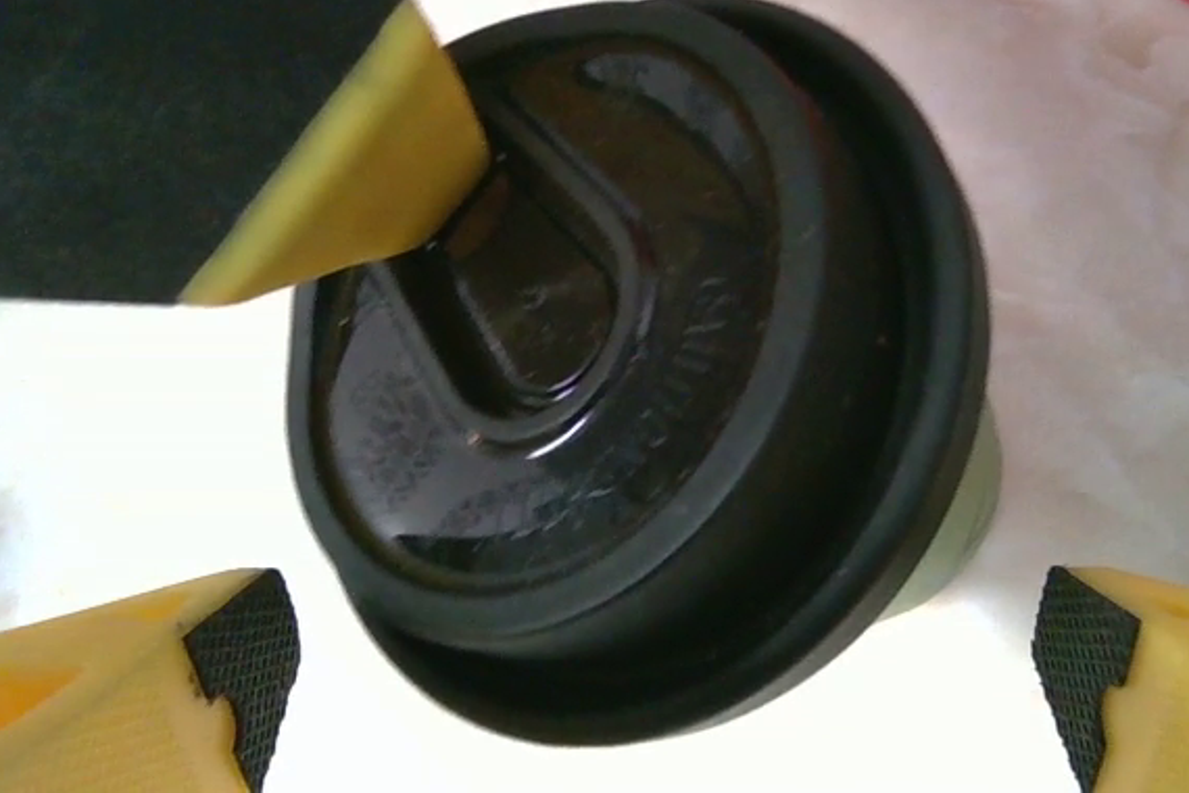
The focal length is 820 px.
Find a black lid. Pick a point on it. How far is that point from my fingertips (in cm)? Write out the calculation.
Where the fingertips would meet: pixel (669, 611), depth ≈ 9.3 cm
Black lid: pixel (633, 439), depth ≈ 8.1 cm
Ahead = object depth - fingertip depth = 8.1 - 9.3 = -1.2 cm
Right of the fingertips ≈ -0.4 cm
Down from the fingertips ≈ -2.2 cm
Distance = √(ahead² + right² + down²) = √((-1.2)² + (-0.4)² + (-2.2)²) = 2.5 cm
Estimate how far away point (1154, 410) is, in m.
0.163
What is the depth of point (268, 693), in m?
0.089
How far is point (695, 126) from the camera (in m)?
0.090
